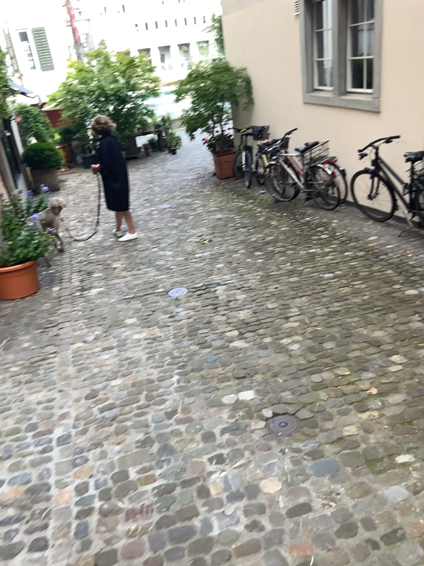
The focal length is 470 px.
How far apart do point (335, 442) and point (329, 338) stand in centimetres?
108

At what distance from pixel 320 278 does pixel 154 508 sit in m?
2.77

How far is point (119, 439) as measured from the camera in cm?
264

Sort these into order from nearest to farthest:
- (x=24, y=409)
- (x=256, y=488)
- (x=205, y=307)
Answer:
(x=256, y=488), (x=24, y=409), (x=205, y=307)

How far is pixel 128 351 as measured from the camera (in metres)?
3.56

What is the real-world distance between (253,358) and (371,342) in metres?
0.82

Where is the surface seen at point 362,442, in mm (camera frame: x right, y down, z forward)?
(770, 841, 2387)

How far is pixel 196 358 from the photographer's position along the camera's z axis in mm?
3377

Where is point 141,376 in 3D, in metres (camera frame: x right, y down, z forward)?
(-0.48, 0.68, 3.23)

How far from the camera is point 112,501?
7.36ft

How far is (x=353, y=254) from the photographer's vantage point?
4.88 metres

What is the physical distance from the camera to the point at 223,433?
2.59m

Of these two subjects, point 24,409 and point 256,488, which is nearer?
point 256,488

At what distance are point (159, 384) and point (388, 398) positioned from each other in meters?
1.43

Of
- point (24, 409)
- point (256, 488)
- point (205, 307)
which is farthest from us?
point (205, 307)

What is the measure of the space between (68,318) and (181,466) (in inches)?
87.7

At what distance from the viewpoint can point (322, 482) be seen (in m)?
2.19

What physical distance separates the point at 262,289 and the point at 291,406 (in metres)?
1.70

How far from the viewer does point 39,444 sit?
2.69 meters

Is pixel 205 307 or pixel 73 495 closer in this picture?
pixel 73 495

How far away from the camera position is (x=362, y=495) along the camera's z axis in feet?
6.86

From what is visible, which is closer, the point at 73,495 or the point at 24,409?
the point at 73,495

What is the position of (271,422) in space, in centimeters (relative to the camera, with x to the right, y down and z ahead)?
(34, 81, 263)
